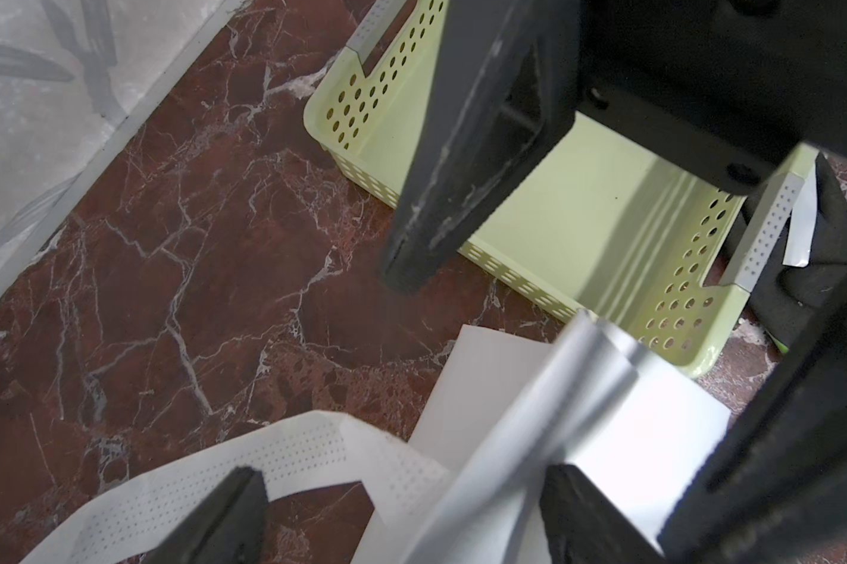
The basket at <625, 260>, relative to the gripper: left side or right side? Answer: Right
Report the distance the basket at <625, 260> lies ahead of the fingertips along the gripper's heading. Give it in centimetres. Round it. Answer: 23 cm
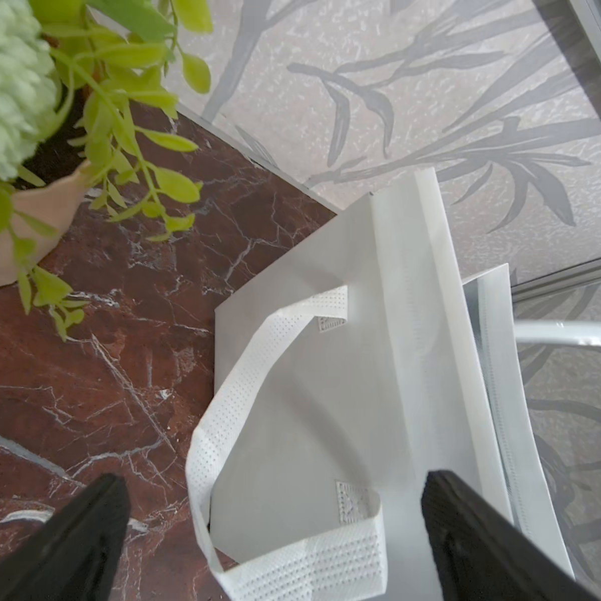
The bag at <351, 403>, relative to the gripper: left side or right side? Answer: Right
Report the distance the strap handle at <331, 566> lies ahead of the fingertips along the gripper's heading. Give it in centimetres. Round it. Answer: 2 cm
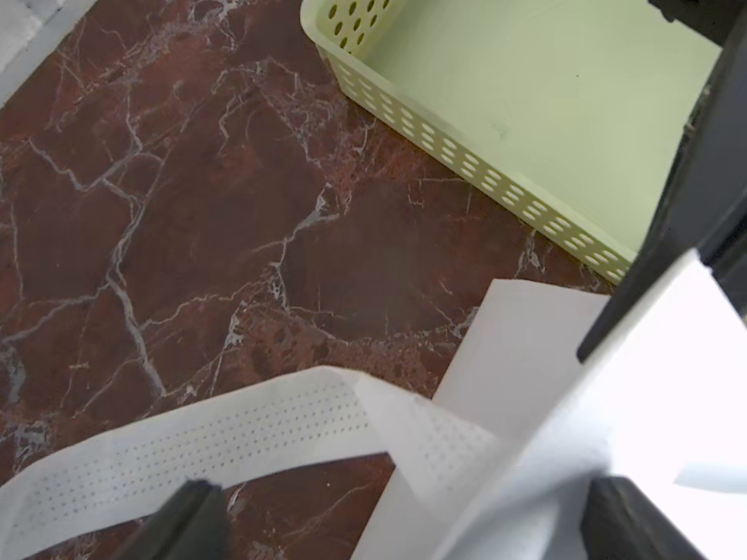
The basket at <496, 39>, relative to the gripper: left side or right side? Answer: Right
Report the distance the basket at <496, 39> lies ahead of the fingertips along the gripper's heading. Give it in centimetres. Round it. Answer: 31 cm
